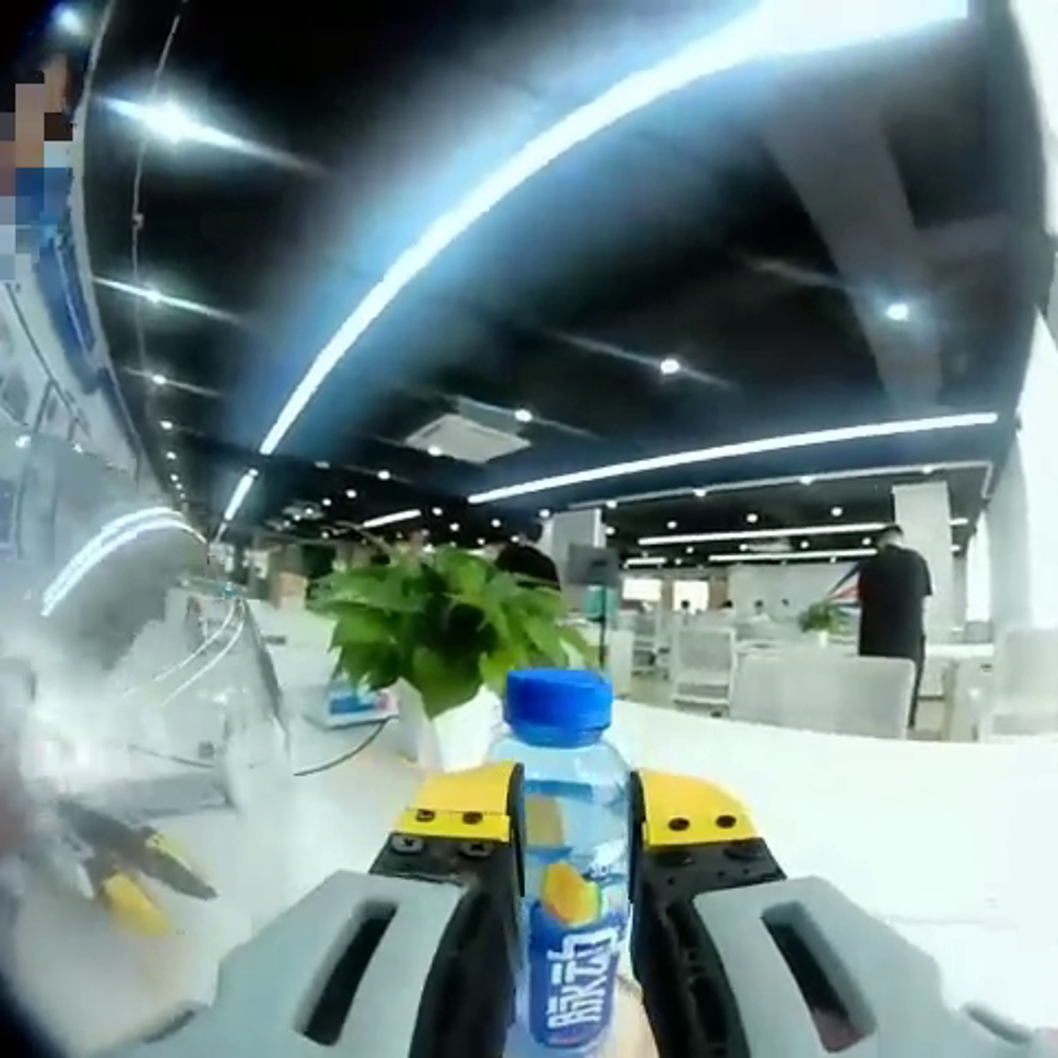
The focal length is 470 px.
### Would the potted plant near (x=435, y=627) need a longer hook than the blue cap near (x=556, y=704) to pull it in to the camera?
yes

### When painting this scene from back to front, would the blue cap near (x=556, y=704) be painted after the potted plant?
yes

